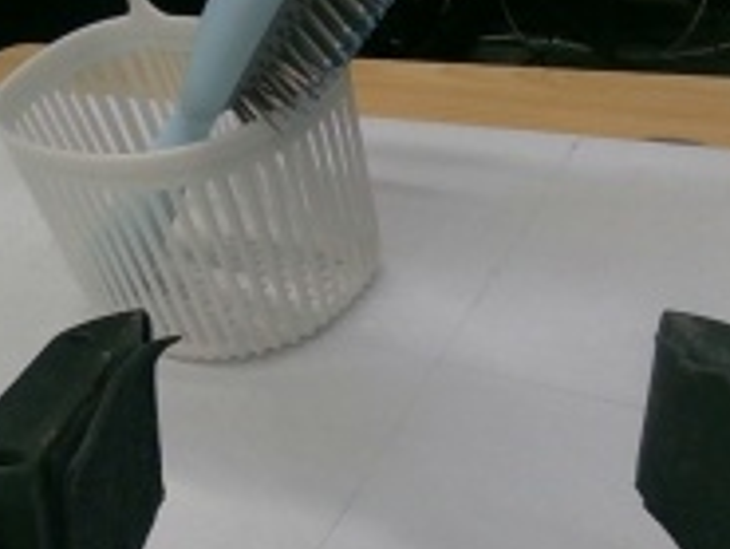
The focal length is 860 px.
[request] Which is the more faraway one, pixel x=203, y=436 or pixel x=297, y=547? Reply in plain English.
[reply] Comparing pixel x=203, y=436 with pixel x=297, y=547, the object at greater depth is pixel x=203, y=436.
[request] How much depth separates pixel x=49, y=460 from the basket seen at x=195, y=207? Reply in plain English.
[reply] The depth offset of the basket seen at x=195, y=207 relative to pixel x=49, y=460 is 20 cm.
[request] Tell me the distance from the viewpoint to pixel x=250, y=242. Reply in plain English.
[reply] Seen from the camera, pixel x=250, y=242 lies at a depth of 28 cm.
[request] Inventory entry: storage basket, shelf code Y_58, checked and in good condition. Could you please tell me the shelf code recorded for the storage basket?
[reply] Y_58
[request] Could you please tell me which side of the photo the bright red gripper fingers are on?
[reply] The gripper fingers are actually dark, nearly black, and there is one on each side of the photo.
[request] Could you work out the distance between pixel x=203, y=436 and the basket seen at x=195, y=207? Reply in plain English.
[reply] A straight line from pixel x=203, y=436 to the basket seen at x=195, y=207 would be 8 cm long.
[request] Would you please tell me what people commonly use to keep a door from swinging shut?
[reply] A doorstop
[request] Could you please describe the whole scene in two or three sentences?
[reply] A white slatted plastic basket stands on a white-covered surface, with a light blue hairbrush leaning inside it. Two dark gripper fingers reach in from the lower left and lower right. Behind the white surface there is a strip of light wood and a dark background.
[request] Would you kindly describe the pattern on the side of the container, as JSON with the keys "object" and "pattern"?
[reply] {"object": "container", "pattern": "narrow, roughly vertical slats with open gaps between them"}
